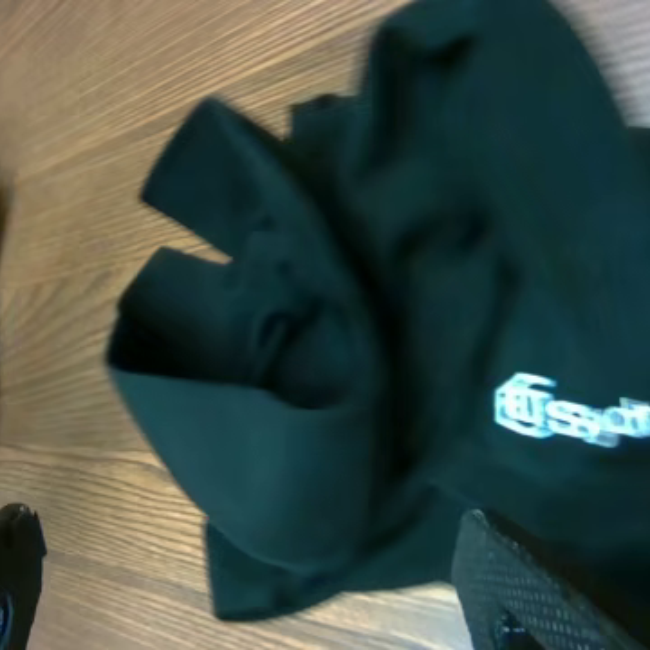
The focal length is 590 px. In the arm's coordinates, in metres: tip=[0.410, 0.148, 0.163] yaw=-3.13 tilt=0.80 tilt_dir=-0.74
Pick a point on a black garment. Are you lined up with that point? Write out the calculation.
Black garment: pixel (475, 235)
Spot straight below the gripper: (496, 447)
Gap right in the image ≈ 0.000 m
Gap up in the image ≈ 0.075 m
Image right, in the arm's axes = (cos(yaw), sin(yaw)) = (cos(-3.13), sin(-3.13)) = (-1.000, -0.012)
Image up, in the arm's axes = (-sin(yaw), cos(yaw)) = (0.012, -1.000)
Move = gap right × image right + gap up × image up = 0.000 × (-1.000, -0.012) + 0.075 × (0.012, -1.000) = (0.001, -0.075) m
New position = tip + move = (0.410, 0.148) + (0.001, -0.075) = (0.411, 0.073) m
Distance to move = √(0.001² + (-0.075)²) = 0.075 m
Lined up (within 0.02 m)? 0.075 ≥ 0.02, so no
